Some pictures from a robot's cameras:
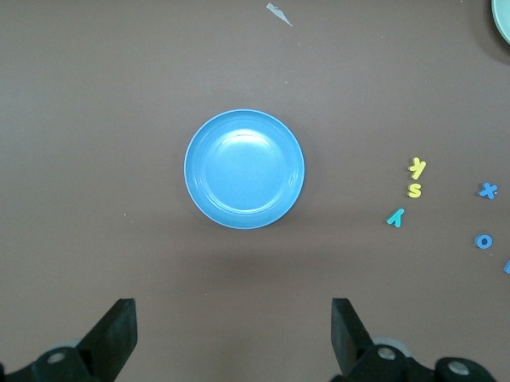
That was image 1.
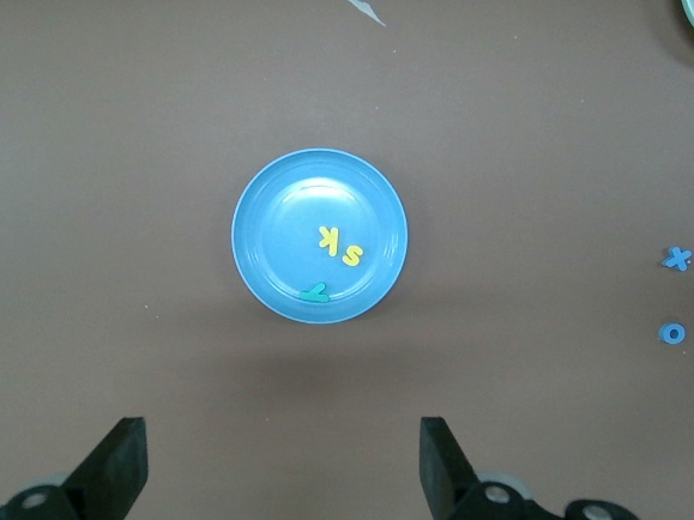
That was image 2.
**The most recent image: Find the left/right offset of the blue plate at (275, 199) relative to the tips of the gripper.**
About 3.5 cm left, I think.

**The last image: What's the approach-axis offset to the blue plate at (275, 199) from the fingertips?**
Around 37.8 cm to go.

